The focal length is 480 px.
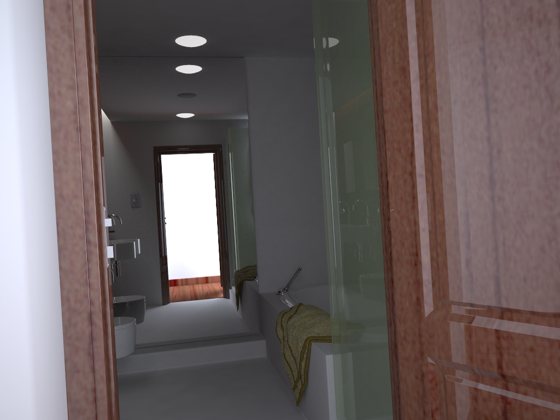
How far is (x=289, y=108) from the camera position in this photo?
12.8ft

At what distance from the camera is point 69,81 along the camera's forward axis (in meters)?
1.04

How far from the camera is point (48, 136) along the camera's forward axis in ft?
3.53

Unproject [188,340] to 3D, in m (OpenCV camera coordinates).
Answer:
(-0.70, 1.00, 3.70)

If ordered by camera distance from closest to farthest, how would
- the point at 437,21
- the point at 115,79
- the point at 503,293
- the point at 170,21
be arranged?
the point at 503,293, the point at 437,21, the point at 170,21, the point at 115,79

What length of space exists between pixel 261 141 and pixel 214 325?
148 centimetres

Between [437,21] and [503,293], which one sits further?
[437,21]

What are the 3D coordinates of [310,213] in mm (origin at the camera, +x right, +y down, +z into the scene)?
(246, 24, 3937)

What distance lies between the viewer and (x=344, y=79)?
6.08ft

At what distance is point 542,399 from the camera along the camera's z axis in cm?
92

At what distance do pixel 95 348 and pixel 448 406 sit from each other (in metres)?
0.78

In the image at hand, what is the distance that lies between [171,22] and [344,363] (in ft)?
7.57

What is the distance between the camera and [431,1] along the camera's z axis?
1065 millimetres

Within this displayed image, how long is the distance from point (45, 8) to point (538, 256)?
3.66 ft

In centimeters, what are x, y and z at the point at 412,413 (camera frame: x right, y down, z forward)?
(32, 48, 115)

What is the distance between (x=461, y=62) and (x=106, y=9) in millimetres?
2431

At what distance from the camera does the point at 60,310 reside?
3.52 ft

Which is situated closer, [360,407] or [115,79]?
[360,407]

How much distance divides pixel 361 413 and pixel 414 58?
1378 mm

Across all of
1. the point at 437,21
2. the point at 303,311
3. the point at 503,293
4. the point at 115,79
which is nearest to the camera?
the point at 503,293

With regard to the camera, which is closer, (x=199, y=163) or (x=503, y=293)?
(x=503, y=293)

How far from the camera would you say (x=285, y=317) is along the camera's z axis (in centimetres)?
283

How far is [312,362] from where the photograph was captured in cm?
234
